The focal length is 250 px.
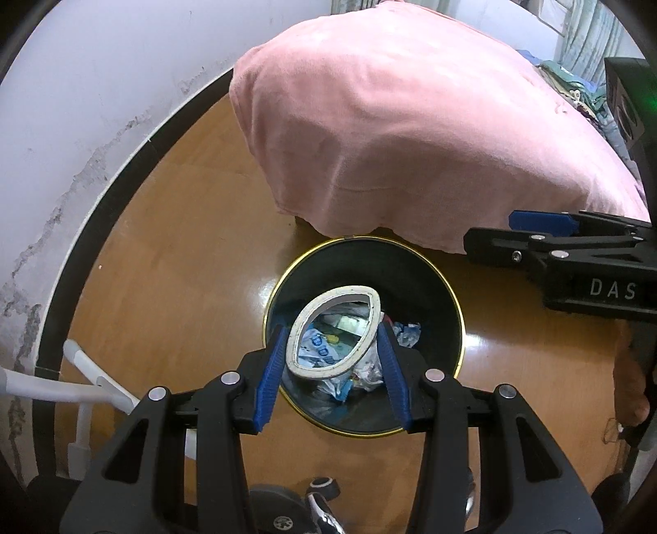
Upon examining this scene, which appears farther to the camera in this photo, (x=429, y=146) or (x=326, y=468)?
(x=326, y=468)

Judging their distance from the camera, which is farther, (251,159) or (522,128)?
(251,159)

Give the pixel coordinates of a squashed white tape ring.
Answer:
(349, 291)

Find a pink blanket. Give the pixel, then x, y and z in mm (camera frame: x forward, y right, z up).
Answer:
[410,123], at (214, 82, 145)

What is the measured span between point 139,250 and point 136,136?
0.381 m

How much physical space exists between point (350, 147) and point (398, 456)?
56.3cm

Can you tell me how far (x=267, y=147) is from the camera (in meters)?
0.322

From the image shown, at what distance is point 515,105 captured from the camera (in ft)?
0.822

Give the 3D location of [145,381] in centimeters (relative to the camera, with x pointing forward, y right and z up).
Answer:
(41.5, -41.5, -25.8)

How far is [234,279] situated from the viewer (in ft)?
1.760

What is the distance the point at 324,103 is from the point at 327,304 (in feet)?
0.749

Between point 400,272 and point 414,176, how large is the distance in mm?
148

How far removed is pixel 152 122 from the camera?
1.903 ft

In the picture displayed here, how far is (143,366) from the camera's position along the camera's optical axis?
42.8 centimetres

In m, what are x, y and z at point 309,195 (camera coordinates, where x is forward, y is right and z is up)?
(0.364, -0.029, 0.106)

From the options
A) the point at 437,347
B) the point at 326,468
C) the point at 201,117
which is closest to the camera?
the point at 437,347

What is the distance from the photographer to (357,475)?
1.261 ft

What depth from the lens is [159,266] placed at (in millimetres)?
531

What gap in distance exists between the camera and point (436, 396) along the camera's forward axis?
6.6 cm
